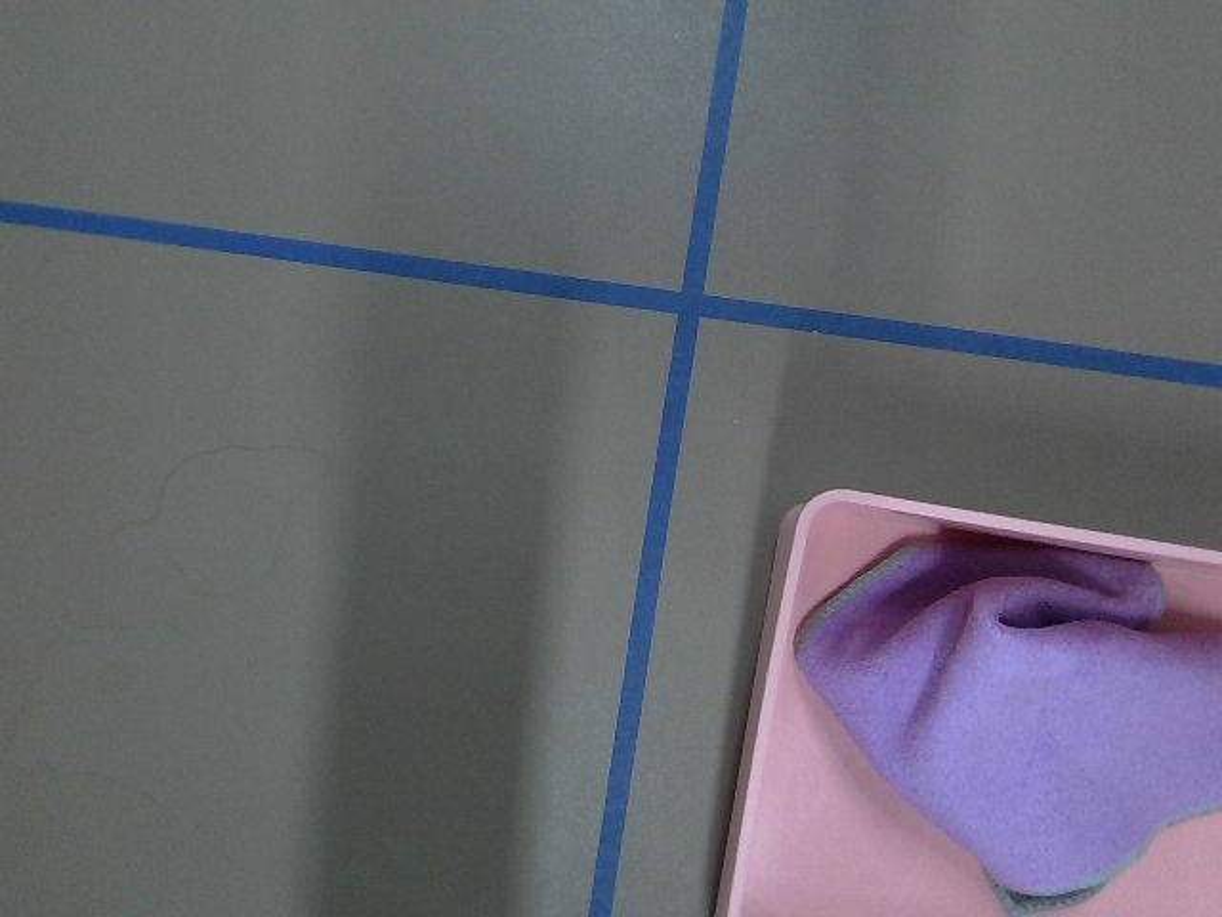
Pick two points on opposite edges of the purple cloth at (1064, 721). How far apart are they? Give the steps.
True size ≈ 14.8 cm
Endpoints: (923, 541), (1153, 835)
Size in the image = √((1153 - 923)² + (835 - 541)²) = 373 px
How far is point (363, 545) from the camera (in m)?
0.401
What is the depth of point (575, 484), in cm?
39.7
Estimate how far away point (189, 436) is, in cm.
40.6
